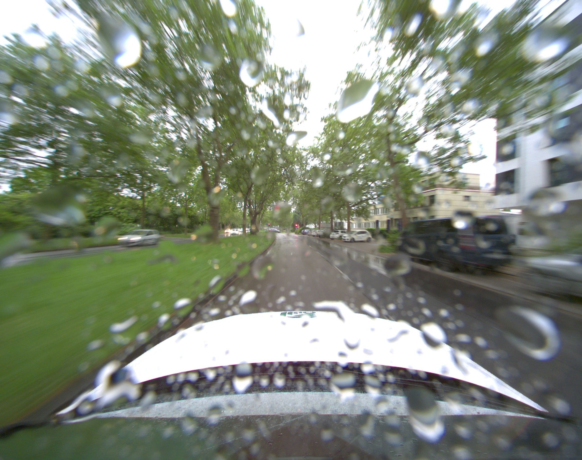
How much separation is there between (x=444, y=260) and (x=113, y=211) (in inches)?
1837

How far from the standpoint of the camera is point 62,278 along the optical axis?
4782mm

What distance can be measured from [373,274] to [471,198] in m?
31.8

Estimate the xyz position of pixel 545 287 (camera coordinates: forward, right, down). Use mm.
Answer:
(4961, 5698, 1324)

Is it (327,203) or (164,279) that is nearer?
(164,279)

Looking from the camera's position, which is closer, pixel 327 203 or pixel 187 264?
pixel 187 264

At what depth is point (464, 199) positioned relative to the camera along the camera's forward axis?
1169 inches

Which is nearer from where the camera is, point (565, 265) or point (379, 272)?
point (565, 265)

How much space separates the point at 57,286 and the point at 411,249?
11.6 m

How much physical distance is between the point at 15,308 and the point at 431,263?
11.9 metres

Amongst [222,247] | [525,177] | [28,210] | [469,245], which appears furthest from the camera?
[28,210]

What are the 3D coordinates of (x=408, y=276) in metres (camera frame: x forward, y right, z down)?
(7.13, 3.71, 1.53)

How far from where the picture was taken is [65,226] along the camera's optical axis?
23.9 m

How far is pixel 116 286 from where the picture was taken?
431cm

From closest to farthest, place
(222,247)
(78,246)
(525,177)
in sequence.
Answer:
(222,247)
(78,246)
(525,177)

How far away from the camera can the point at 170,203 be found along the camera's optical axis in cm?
4081

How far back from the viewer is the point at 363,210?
107 feet

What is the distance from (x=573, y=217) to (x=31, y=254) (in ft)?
125

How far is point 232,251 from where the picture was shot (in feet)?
34.9

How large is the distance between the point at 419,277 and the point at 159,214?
46783mm

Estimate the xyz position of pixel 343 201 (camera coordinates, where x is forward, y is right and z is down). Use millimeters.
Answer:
(34998, 7772, -4360)

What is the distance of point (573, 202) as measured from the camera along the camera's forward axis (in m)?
17.2

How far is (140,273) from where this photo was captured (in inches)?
210
